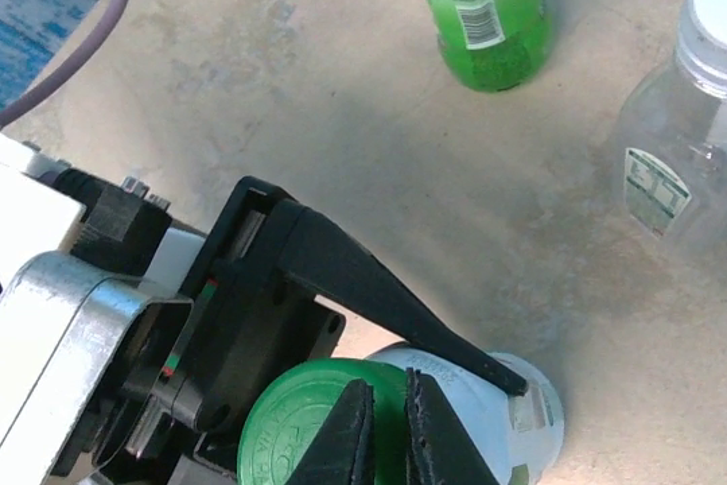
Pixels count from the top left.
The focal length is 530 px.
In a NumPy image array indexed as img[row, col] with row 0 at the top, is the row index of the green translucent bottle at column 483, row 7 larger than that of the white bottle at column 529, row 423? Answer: No.
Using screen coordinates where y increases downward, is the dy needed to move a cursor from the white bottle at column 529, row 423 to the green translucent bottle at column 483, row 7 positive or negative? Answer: Negative.
